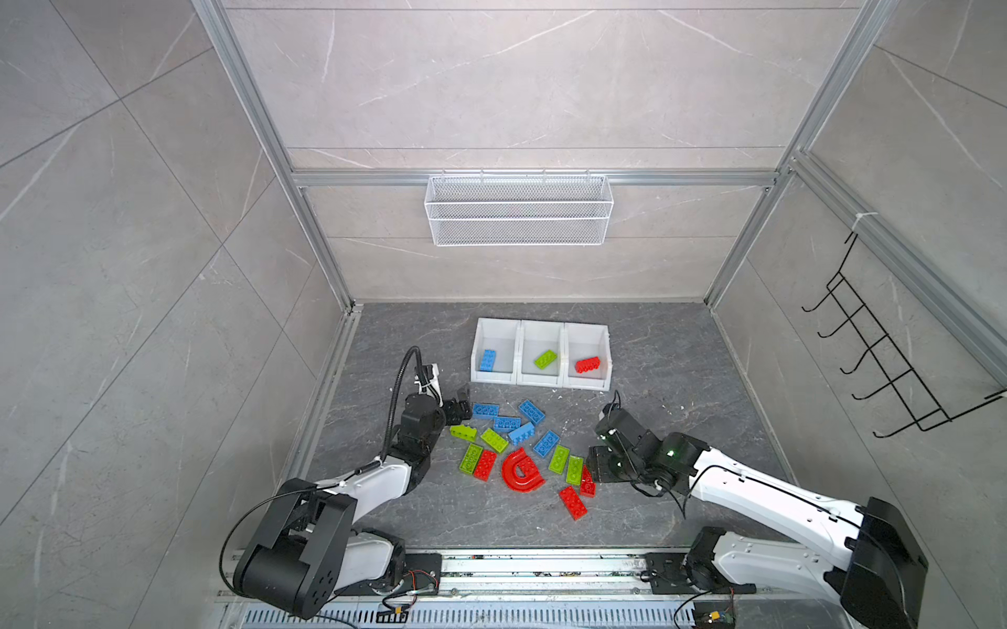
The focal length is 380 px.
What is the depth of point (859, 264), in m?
0.76
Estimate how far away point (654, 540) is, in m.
0.80
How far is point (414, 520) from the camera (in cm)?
82.1
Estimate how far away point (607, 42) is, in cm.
73.6
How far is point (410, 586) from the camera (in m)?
0.73
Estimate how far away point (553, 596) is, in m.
0.73
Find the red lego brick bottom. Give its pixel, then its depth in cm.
(577, 509), 81.7 cm
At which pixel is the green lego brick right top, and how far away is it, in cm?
(544, 360), 107.4 cm
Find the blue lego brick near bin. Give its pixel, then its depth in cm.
(488, 360), 106.9 cm
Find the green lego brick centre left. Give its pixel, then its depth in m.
(490, 436), 0.922 m
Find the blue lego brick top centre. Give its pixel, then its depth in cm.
(535, 414), 95.6 cm
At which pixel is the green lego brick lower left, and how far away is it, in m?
(469, 459), 0.890 m
